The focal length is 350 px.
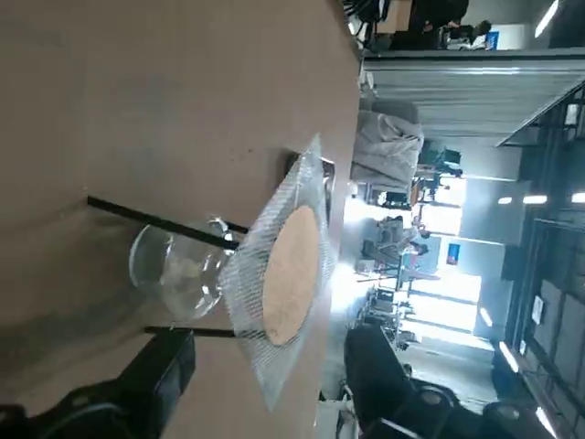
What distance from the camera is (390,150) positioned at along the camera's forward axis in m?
1.685

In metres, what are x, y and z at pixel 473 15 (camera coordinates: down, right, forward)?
(-2.961, 2.526, 4.978)

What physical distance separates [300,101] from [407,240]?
5566mm

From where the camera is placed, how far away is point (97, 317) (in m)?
0.234

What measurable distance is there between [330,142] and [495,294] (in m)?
5.909

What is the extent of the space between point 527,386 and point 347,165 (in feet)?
19.087

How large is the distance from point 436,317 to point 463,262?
41.28 inches

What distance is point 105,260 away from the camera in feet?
0.769

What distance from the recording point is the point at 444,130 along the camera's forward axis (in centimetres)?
505.6

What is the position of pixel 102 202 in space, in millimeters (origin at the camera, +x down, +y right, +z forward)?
(-13, -121, 221)

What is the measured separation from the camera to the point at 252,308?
0.168m

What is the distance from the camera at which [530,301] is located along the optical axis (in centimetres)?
543.7

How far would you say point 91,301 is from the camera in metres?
0.228

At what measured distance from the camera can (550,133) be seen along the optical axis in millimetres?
5059

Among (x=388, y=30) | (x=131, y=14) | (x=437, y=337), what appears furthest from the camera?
(x=437, y=337)

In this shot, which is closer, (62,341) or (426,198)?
(62,341)

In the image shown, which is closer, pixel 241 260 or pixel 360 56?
pixel 241 260

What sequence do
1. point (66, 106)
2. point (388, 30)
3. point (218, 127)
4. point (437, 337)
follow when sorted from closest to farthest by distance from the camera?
point (66, 106), point (218, 127), point (388, 30), point (437, 337)

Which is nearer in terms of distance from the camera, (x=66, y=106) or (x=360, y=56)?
(x=66, y=106)

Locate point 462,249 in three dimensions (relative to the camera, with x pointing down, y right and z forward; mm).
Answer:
(415, 2662, 5621)

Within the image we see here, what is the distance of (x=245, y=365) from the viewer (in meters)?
0.467

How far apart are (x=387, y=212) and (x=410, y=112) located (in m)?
4.213

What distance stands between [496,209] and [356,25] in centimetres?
550.1
